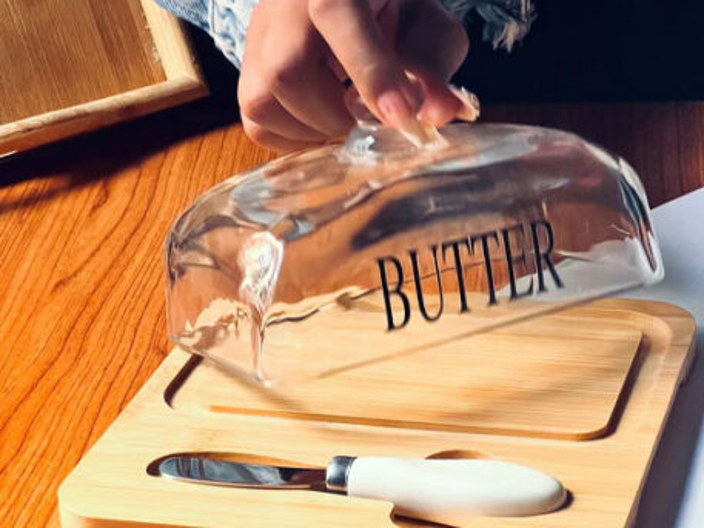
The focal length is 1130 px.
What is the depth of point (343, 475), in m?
0.521
